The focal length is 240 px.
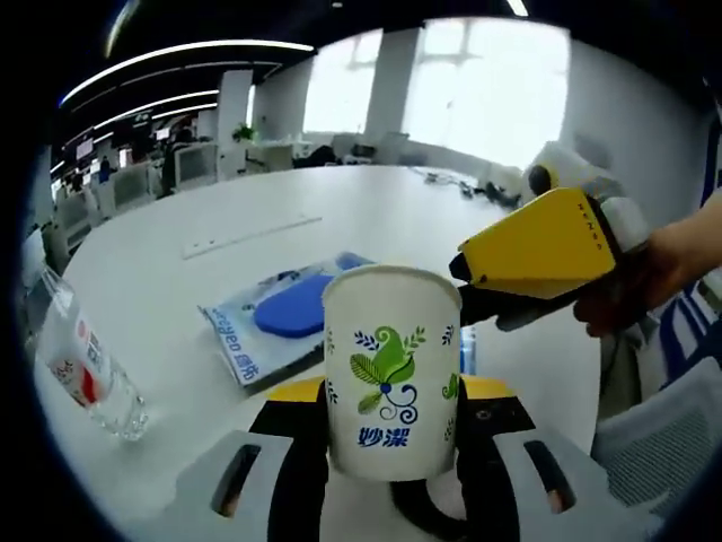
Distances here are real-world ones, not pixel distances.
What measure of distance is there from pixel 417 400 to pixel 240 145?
11.984 ft

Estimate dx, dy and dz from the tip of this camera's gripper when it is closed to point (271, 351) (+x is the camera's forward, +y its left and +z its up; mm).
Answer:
(67, 98, -15)

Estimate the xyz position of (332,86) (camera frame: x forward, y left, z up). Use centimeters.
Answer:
(287.1, 83.6, 309.6)

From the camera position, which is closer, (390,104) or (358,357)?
(358,357)

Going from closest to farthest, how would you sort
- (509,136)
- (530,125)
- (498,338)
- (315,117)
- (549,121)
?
1. (498,338)
2. (549,121)
3. (530,125)
4. (509,136)
5. (315,117)

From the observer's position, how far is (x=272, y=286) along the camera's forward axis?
0.873 ft

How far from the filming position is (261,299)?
0.795ft

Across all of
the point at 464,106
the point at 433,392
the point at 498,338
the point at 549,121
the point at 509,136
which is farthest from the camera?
the point at 464,106

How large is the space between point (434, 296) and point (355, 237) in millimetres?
344

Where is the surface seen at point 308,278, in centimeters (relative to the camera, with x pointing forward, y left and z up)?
(28.4, 9.2, 0.1)

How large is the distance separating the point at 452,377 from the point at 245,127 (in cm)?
388.7

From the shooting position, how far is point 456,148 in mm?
2155

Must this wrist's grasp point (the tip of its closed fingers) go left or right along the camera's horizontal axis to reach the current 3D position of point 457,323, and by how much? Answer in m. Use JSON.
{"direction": "right", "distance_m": 0.035}

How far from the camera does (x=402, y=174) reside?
3.607ft

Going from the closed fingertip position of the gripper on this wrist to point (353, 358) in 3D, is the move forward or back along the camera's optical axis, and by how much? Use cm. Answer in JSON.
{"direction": "back", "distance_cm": 4.0}

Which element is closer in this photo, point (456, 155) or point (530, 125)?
point (530, 125)

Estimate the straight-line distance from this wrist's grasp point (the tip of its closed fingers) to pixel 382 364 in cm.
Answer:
4.8

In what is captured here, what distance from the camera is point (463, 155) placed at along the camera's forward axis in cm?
209.1

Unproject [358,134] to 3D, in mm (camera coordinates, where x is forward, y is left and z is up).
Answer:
(2715, 338, 1876)

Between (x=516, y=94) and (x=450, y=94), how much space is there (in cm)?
72.4

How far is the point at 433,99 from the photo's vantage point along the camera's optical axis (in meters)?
2.060

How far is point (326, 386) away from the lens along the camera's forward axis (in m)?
0.091

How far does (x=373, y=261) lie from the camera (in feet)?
1.191

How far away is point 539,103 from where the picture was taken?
1.367 meters

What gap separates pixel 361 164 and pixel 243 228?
216.5 cm

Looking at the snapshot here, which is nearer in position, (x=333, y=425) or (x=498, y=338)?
(x=333, y=425)

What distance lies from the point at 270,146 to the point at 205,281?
122.85 inches
